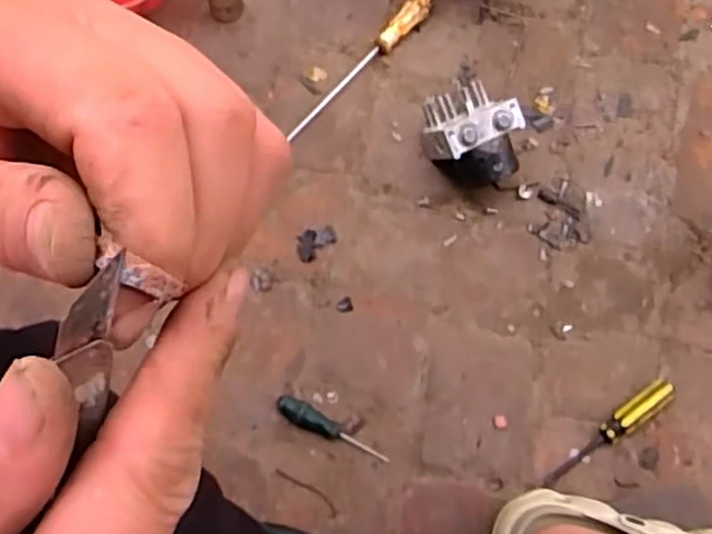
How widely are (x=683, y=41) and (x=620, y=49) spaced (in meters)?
0.074

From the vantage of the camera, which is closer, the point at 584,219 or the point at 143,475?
the point at 143,475

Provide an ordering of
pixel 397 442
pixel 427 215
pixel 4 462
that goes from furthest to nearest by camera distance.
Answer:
pixel 427 215, pixel 397 442, pixel 4 462

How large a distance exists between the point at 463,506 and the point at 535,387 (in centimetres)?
13.9

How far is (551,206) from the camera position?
800 millimetres

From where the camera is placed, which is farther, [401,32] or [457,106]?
[401,32]

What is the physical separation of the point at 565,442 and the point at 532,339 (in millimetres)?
107

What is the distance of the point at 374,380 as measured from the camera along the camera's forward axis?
747mm

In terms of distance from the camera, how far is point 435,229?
796 millimetres

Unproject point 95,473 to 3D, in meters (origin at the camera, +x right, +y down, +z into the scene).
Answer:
(-0.046, 0.037, 0.129)

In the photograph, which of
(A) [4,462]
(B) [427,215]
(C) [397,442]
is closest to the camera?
(A) [4,462]

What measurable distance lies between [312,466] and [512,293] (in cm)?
27.3

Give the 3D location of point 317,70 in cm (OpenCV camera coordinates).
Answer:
(-4.5, -23.3, 86.6)

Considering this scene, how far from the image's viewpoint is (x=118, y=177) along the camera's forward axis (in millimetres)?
127

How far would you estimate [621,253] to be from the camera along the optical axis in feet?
2.560

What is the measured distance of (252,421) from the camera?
0.738 meters

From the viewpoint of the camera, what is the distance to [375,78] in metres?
0.865

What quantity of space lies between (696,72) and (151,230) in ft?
2.837

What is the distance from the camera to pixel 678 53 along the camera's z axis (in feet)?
2.791

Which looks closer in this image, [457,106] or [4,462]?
[4,462]

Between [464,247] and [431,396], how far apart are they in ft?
0.542

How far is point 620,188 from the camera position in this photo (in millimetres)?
800

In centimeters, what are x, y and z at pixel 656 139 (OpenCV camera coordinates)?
(33.5, -14.2, 81.4)
